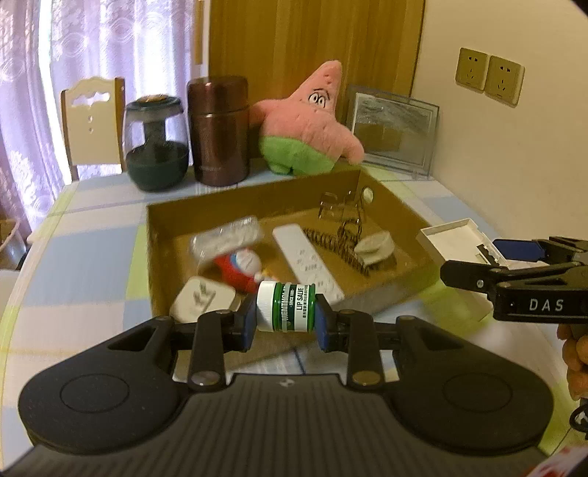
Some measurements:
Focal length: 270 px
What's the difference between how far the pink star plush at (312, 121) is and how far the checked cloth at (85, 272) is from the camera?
15.7 centimetres
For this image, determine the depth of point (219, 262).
28.1 centimetres
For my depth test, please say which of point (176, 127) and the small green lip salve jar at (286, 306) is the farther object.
point (176, 127)
